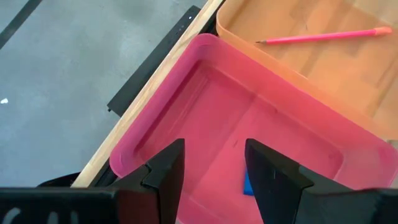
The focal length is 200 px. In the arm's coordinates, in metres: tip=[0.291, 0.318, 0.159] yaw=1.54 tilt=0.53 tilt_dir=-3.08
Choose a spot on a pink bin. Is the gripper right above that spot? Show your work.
Pink bin: pixel (186, 81)
Where the gripper would land: (215, 150)
Offset right in the picture ~ -0.040 m
Offset up in the picture ~ 0.097 m
Picture right, in the arm's axes = (cos(yaw), sin(yaw)) = (cos(1.54), sin(1.54)) = (0.031, 1.000)
Picture up, in the arm's axes = (-sin(yaw), cos(yaw)) = (-1.000, 0.031)
Move = offset right * picture right + offset up * picture up = -0.040 * (0.031, 1.000) + 0.097 * (-1.000, 0.031) = (-0.098, -0.037) m
New position = tip + move = (0.291, 0.318) + (-0.098, -0.037) = (0.193, 0.281) m
Length of the move = sqrt((-0.098)**2 + (-0.037)**2) = 0.105 m
Lined up (within 0.02 m)? 0.105 >= 0.02, so no
